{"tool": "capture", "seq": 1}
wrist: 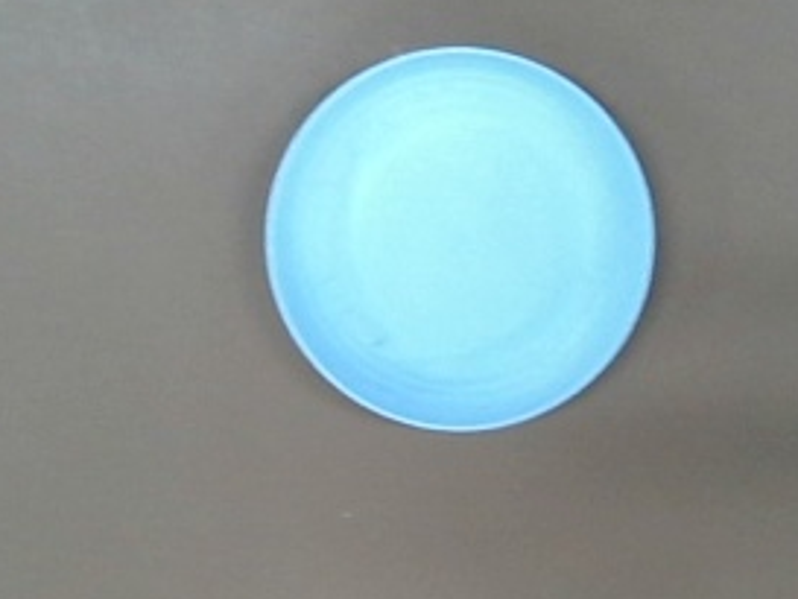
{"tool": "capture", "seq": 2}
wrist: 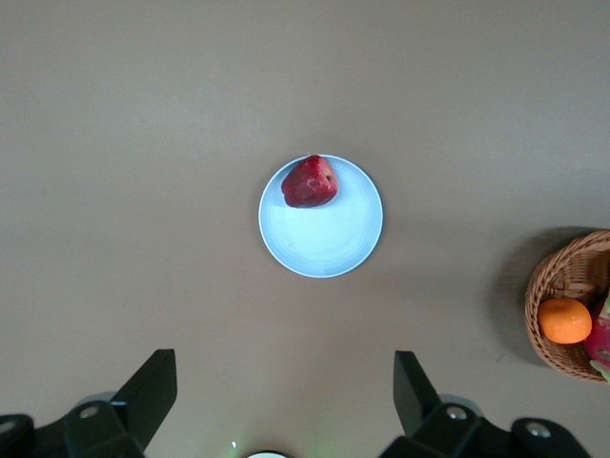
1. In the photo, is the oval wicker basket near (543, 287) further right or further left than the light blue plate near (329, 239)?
right
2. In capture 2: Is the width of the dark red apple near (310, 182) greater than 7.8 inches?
No
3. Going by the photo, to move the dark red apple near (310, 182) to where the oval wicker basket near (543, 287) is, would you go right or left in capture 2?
right
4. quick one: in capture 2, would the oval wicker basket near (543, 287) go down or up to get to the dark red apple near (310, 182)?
up
